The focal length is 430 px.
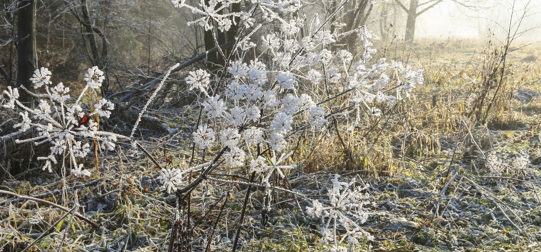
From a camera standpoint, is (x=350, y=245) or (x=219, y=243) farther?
(x=219, y=243)

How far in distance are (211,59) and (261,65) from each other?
412cm

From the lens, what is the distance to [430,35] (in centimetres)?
2376

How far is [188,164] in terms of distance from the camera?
3.06 meters

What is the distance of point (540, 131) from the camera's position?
4.69 meters

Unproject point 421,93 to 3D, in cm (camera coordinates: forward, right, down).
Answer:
(621, 214, -46)

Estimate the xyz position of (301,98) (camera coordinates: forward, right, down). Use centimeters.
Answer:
(198, 14, -12)

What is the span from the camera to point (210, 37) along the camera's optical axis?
5808 millimetres

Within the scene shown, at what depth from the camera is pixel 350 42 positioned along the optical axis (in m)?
7.49

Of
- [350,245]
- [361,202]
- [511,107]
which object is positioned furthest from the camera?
[511,107]

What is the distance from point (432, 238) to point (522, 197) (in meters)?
1.02

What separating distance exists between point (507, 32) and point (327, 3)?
8.87ft

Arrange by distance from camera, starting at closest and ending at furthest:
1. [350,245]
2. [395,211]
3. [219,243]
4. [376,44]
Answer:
[350,245]
[219,243]
[395,211]
[376,44]

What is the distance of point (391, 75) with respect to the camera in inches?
203

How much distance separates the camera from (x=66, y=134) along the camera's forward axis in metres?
1.57

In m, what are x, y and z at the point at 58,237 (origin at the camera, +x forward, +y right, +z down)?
(2.62, -1.31, 0.69)

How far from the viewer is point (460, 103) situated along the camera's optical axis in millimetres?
5010

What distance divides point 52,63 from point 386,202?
34.4 feet

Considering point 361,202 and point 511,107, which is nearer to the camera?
point 361,202

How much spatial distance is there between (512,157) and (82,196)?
3.64 metres

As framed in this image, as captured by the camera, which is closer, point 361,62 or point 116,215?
point 361,62

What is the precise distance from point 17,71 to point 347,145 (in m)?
3.51

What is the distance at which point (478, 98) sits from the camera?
4.84 meters
